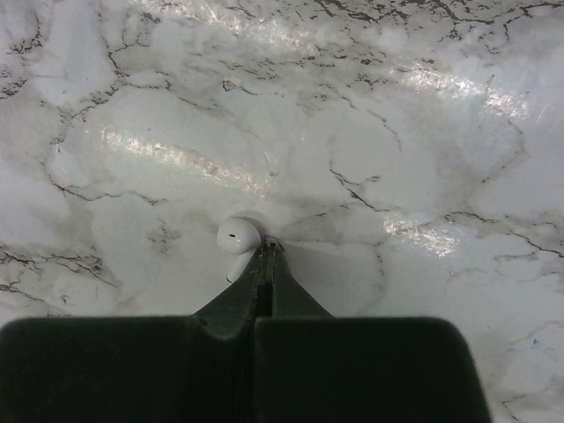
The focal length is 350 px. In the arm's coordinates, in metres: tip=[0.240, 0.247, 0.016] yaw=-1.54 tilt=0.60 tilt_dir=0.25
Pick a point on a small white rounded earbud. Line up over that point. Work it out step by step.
Small white rounded earbud: at (238, 238)
Going straight down, the gripper lands at: (271, 255)
Gap right in the picture ≈ -0.014 m
Gap up in the picture ≈ 0.009 m
Picture right, in the arm's axes = (cos(yaw), sin(yaw)) = (cos(-1.54), sin(-1.54)) = (0.031, -1.000)
Picture up, in the arm's axes = (-sin(yaw), cos(yaw)) = (1.000, 0.031)
Move = gap right * picture right + gap up * picture up = -0.014 * (0.031, -1.000) + 0.009 * (1.000, 0.031) = (0.009, 0.014) m
Goal = tip + move = (0.240, 0.247) + (0.009, 0.014) = (0.249, 0.261) m
Distance to move = sqrt(0.009^2 + 0.014^2) = 0.017 m
Lined up before moving (within 0.02 m)? 0.017 < 0.02, so yes
